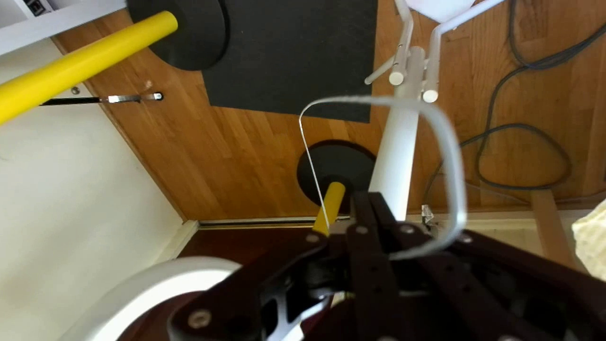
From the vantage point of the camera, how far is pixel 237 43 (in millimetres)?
1148

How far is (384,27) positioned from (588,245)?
807 millimetres

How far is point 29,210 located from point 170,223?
64.1cm

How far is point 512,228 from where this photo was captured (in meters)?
1.138

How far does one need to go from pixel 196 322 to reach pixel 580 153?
4.107ft

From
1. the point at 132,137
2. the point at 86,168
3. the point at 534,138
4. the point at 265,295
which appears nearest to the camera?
the point at 265,295

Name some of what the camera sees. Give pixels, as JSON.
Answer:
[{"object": "thin white wire", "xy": [453, 160]}, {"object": "large white curve", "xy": [166, 279]}]

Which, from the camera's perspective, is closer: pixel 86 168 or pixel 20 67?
pixel 20 67

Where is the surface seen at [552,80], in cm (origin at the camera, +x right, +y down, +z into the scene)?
(65.3, -24.5, 92.2)

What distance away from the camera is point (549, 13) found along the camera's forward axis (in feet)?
2.733

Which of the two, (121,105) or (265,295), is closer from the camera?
(265,295)

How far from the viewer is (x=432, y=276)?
9.4cm

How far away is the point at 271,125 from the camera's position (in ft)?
4.351

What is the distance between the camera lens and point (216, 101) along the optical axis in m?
1.333

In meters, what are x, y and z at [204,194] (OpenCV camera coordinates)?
(-0.502, 0.107, 1.730)

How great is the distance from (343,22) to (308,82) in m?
0.228

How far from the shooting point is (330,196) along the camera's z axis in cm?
129.2

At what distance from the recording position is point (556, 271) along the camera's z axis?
4.02 inches
